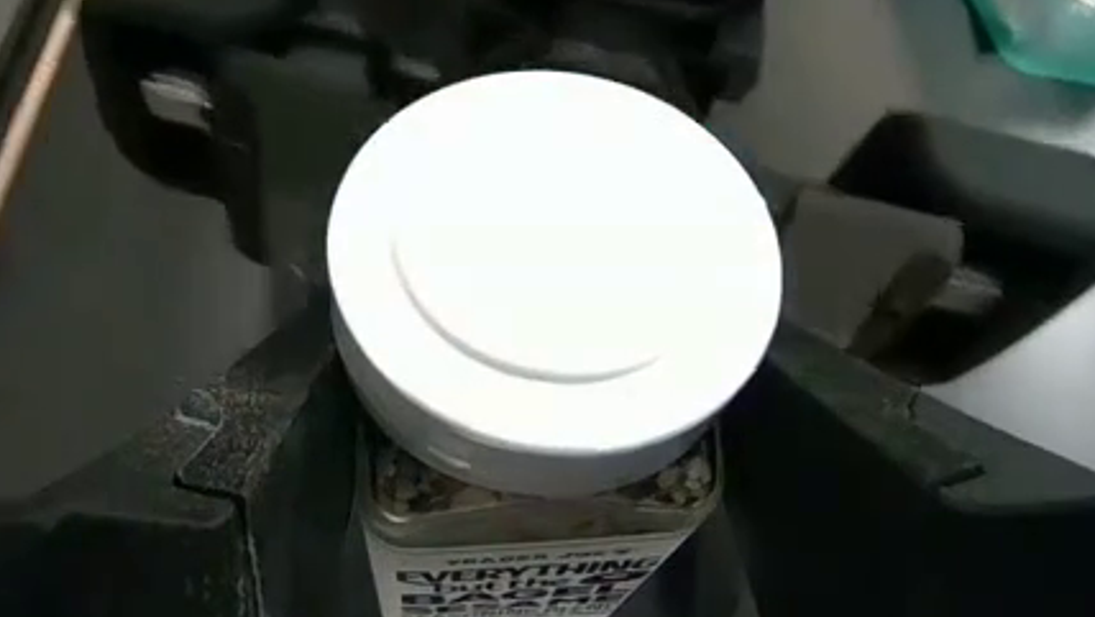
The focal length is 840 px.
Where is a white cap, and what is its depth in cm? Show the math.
Position in the image: (559, 275)
Edge pixels: (331, 284), (779, 284)
Span in pixels = 779 - 331 = 448 px
Actual span ≈ 4.3 cm
Depth = focal length * actual span / span in pixels = 840 * 4.3 / 448 = 8.1 cm
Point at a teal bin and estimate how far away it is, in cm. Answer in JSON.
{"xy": [1070, 42], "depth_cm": 55.6}
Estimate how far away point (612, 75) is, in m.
0.157
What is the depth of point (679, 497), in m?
0.091
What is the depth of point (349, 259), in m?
0.080
